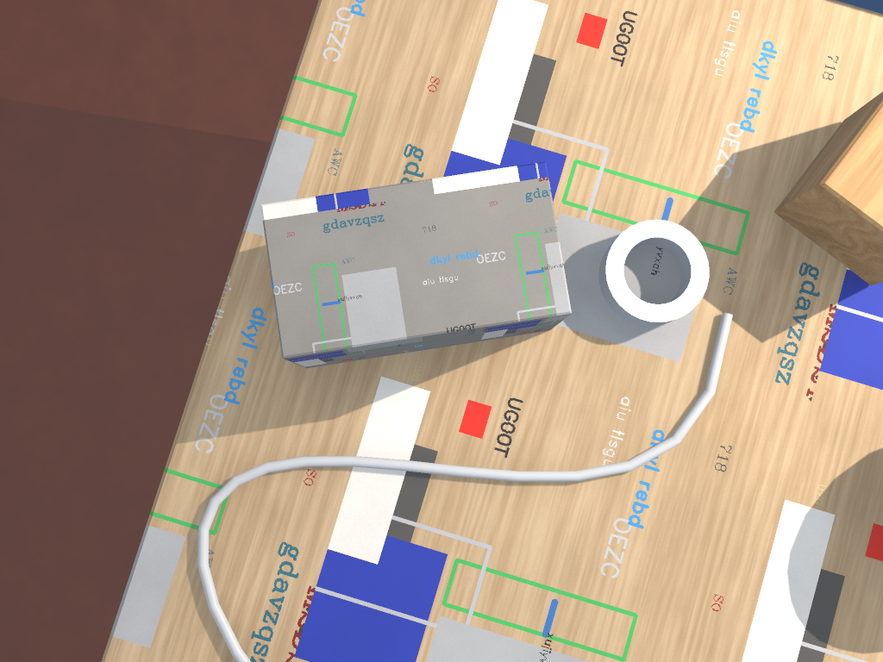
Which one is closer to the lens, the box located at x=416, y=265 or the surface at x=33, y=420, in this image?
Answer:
The box located at x=416, y=265.
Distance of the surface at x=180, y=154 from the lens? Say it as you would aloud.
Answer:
One hundred forty-three centimetres.
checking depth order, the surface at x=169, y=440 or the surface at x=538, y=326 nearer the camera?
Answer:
The surface at x=538, y=326.
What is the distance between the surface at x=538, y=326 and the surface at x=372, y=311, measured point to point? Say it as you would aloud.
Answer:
Eight centimetres.
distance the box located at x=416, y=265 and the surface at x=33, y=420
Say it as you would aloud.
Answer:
One hundred sixteen centimetres.
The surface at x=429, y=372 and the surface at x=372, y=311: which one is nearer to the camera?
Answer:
The surface at x=372, y=311.
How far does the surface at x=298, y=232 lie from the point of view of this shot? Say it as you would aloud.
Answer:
Forty centimetres.
